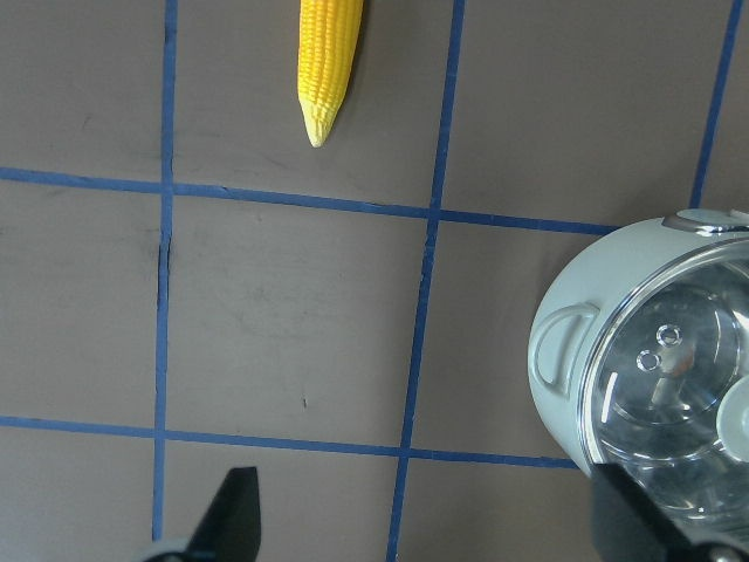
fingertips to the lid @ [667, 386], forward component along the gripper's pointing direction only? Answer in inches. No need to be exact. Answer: Estimated 12 inches.
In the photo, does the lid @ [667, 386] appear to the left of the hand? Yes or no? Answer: no
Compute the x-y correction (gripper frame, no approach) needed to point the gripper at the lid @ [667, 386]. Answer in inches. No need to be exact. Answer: Go 10 inches to the right and 3 inches down.
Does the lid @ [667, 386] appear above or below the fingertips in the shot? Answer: In the shot, the lid @ [667, 386] is above the fingertips.
